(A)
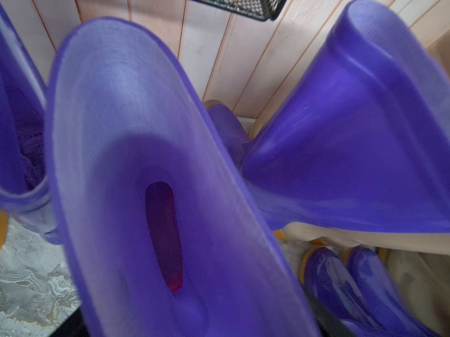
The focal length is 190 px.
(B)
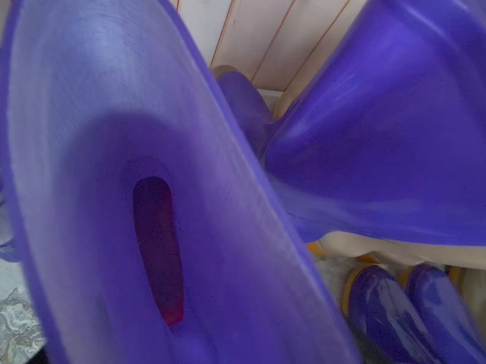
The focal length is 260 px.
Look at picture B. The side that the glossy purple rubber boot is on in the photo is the right.
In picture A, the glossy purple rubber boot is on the right.
